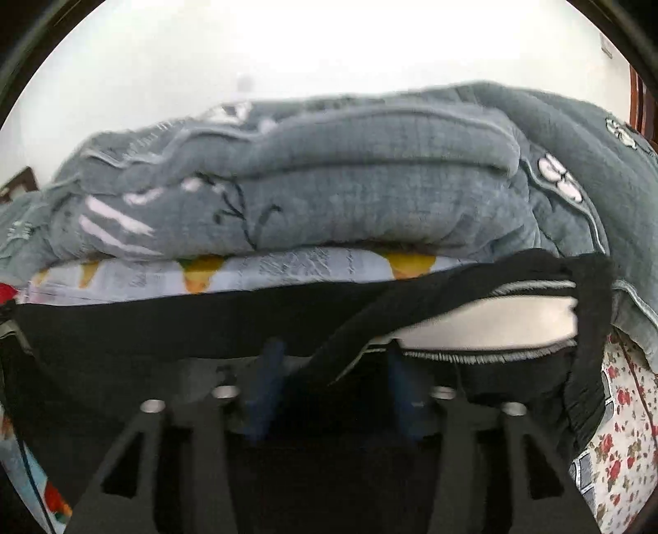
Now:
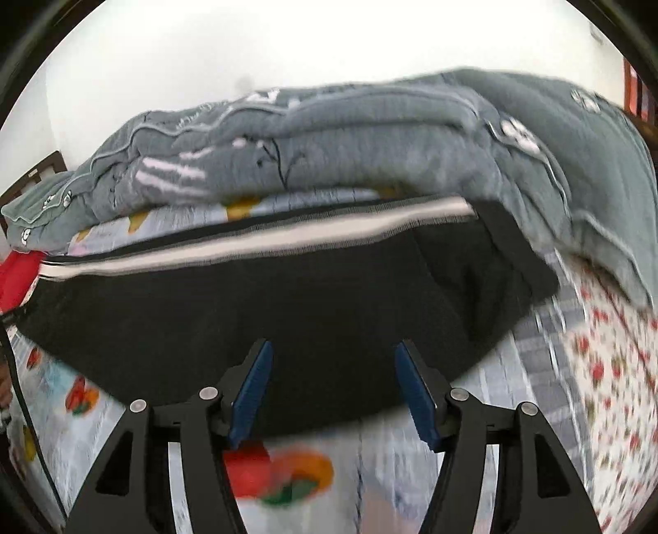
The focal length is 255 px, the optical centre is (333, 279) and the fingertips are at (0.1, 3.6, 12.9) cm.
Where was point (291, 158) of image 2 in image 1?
[261, 211]
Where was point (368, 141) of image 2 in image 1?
[375, 188]
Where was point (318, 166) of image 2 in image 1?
[299, 224]
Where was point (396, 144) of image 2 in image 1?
[414, 193]
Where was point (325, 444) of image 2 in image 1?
out of view
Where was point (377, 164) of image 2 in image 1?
[385, 222]
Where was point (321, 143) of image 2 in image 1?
[305, 190]
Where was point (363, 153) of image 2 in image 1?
[367, 206]
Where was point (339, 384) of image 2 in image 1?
out of view
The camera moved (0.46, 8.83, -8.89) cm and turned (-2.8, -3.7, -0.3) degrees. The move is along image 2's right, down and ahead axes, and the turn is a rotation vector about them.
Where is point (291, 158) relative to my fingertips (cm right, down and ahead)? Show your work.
Match in image 1: (261, 211)
Lens distortion: too large to triangulate
Estimated depth ≈ 30.6 cm
Right of the camera ≈ -5.5 cm
Down from the camera ≈ -15.9 cm
Offset = (right, down, depth) - fingertips = (-5.5, -15.9, 30.6) - (0.1, 3.6, 12.9) = (-5.6, -19.5, 17.7) cm
Is that point where the fingertips would close? no
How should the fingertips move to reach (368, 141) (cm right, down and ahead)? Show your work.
Match in image 1: (375, 188)
Lens distortion: too large to triangulate
Estimated depth ≈ 28.6 cm
Right of the camera ≈ 4.5 cm
Down from the camera ≈ -17.4 cm
Offset = (right, down, depth) - fingertips = (4.5, -17.4, 28.6) - (0.1, 3.6, 12.9) = (4.4, -21.0, 15.7) cm
Is that point where the fingertips would close? no
